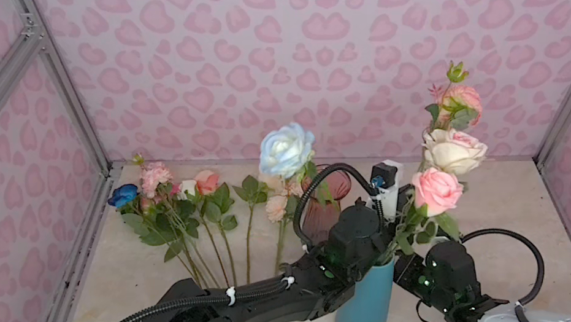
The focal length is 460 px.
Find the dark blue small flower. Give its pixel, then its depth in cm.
(125, 195), 107.3 cm
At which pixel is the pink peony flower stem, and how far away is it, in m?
(154, 174), 1.048 m
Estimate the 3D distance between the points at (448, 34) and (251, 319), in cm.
77.8
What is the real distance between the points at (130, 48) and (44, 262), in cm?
51.0
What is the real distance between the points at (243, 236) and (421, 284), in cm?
44.7
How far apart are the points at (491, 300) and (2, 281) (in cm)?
87.8
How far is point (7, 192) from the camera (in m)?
0.893
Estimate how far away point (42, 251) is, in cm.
100.6
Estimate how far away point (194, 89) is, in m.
1.097
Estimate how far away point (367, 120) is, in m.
1.168
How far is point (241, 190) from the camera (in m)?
1.134
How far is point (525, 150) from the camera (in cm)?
125.1
